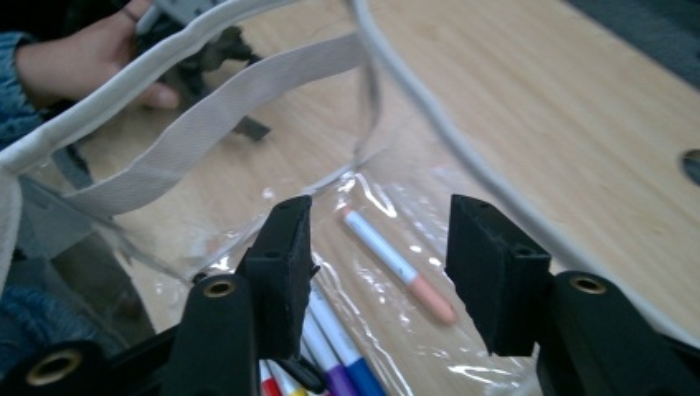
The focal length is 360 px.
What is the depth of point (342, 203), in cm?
34.5
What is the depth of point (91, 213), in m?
0.168
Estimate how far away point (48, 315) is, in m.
0.334
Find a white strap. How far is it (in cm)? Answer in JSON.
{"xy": [304, 65], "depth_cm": 22.1}
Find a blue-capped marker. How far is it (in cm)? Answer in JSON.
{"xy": [364, 378], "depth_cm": 26.4}
